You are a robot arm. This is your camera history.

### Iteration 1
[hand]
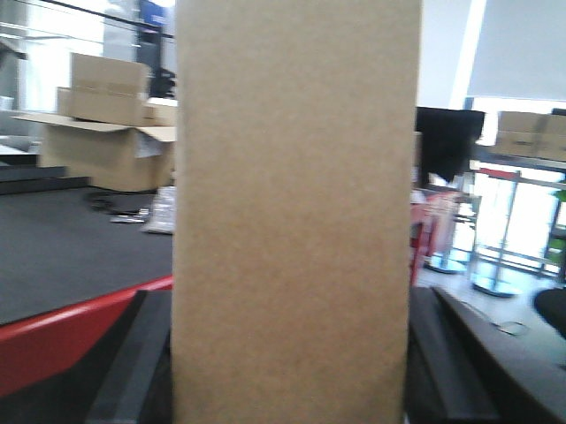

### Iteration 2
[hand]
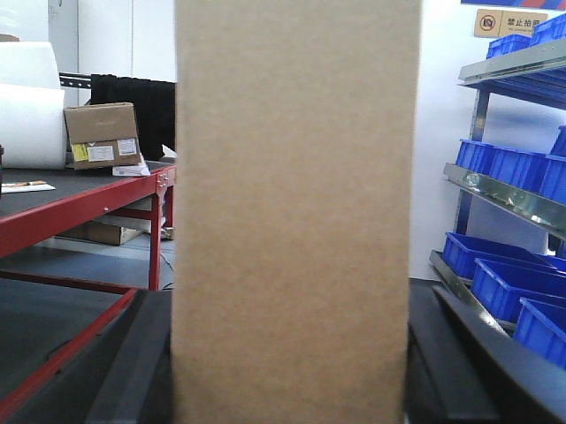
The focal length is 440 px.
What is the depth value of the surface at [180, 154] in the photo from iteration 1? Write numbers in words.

Nine centimetres

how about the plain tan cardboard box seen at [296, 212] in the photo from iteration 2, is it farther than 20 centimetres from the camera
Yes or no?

No

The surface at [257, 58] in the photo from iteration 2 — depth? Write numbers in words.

Eight centimetres

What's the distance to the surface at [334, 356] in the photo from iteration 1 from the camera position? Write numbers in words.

Nine centimetres

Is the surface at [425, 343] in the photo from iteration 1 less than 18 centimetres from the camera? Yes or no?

Yes

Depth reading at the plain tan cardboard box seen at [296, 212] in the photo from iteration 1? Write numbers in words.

Nine centimetres

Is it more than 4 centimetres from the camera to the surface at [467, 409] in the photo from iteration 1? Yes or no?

Yes

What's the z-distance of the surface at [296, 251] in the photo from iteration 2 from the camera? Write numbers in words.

Eight centimetres

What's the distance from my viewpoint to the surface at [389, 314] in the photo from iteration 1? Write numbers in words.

Nine centimetres

